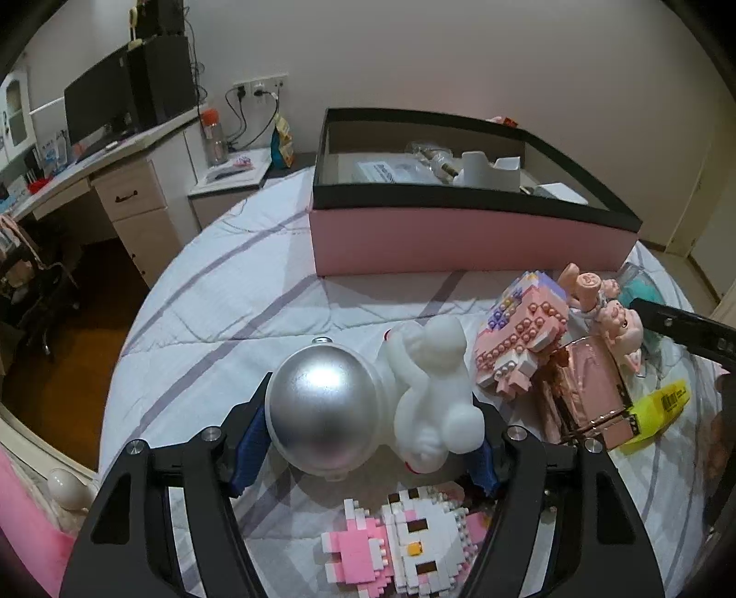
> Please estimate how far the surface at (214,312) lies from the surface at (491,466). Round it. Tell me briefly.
The distance is about 15 cm.
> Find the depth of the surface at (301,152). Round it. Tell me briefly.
It's about 116 cm away.
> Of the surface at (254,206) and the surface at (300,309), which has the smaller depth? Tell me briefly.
Going with the surface at (300,309).
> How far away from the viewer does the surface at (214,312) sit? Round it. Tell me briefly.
The camera is 15 cm from the surface at (214,312).
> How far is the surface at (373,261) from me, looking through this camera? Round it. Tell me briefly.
Looks like 17 cm.
